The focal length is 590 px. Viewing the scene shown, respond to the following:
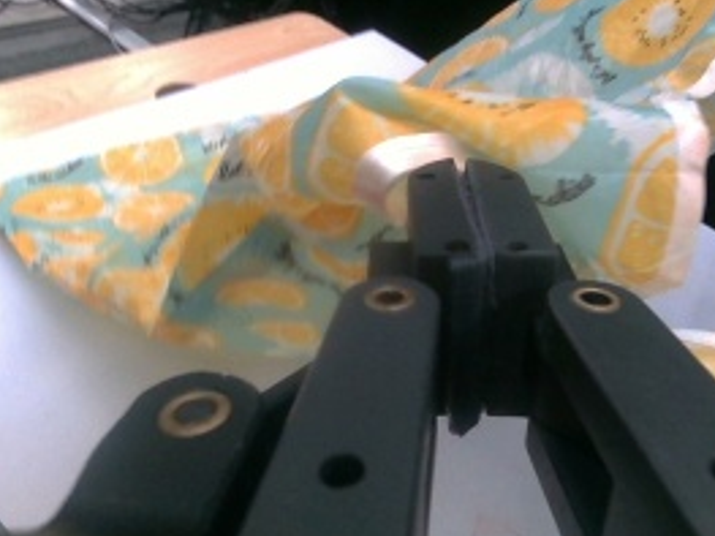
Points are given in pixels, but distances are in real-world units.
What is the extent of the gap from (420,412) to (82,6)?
2.004 m

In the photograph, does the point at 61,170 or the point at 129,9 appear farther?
the point at 129,9

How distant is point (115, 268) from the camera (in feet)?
1.106

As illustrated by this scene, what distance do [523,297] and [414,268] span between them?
0.057 feet

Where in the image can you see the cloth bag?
[251,213]

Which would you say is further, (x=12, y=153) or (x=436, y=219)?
(x=12, y=153)

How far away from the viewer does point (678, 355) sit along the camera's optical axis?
66 mm

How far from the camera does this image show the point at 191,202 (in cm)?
40.5

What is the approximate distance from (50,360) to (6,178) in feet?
0.492

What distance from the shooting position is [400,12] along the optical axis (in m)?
1.439

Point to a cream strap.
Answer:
(409, 156)

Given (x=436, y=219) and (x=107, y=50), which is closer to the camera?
(x=436, y=219)

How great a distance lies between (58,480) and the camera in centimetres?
27.3

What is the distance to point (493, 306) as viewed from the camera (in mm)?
89

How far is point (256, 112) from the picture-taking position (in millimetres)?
509

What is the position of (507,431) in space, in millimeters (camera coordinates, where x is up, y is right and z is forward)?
(-93, 86, 331)

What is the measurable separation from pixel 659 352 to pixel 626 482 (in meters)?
0.017

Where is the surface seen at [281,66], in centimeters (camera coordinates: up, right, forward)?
(19.3, -7.1, 57.6)

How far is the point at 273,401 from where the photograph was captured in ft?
0.233
